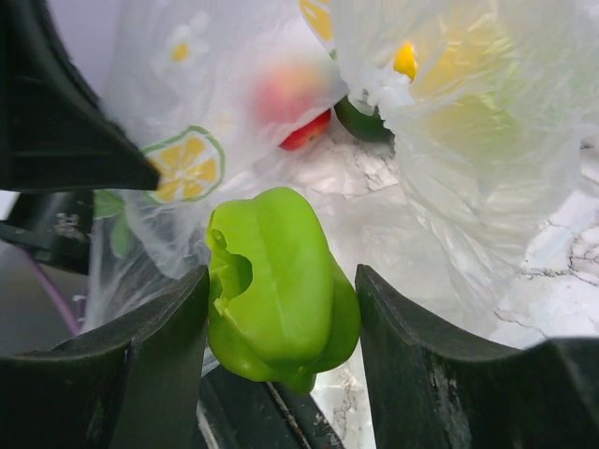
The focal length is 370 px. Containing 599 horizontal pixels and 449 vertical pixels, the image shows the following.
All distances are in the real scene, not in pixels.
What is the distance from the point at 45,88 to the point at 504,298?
30.6 cm

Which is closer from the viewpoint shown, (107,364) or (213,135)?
(107,364)

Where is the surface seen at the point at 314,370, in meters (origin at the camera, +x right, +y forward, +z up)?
(0.004, 0.122, -0.048)

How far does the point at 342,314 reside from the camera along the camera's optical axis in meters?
0.125

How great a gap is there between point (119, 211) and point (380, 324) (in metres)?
0.206

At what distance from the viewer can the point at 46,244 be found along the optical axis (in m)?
0.300

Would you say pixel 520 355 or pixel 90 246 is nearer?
pixel 520 355

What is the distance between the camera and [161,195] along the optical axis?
24.2cm

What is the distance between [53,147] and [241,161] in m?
0.113

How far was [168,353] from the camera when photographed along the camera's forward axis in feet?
0.293

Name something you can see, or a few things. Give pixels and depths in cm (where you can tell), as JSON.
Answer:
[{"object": "light green fake fruit", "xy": [279, 281], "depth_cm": 11.9}, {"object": "red fruit", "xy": [304, 131]}]

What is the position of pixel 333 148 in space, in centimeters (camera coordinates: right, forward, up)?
(3.3, 37.9, 8.1)

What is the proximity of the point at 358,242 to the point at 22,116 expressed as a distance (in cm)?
24.9

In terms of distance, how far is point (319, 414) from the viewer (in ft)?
0.933

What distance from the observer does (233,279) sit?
130mm

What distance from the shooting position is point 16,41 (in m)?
0.159

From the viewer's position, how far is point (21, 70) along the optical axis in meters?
0.168

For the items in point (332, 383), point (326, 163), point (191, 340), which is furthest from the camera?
point (326, 163)
